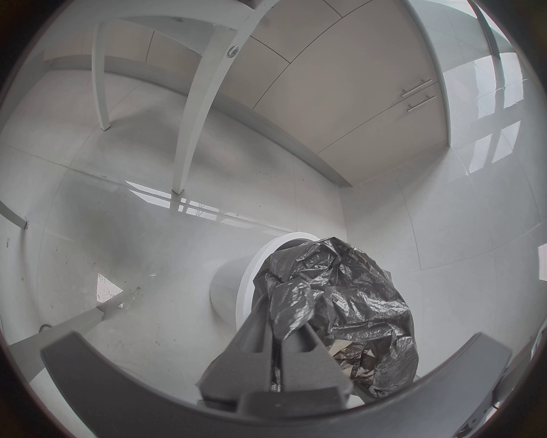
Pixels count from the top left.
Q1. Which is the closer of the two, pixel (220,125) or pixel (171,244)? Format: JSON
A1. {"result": "pixel (171,244)"}

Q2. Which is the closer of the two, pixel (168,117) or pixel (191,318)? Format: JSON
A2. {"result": "pixel (191,318)"}

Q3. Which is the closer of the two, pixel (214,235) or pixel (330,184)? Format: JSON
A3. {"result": "pixel (214,235)"}

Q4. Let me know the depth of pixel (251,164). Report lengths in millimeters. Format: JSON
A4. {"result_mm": 563}

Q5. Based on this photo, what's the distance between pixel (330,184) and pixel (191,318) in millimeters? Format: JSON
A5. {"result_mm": 1007}

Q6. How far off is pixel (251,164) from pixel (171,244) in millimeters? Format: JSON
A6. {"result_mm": 408}

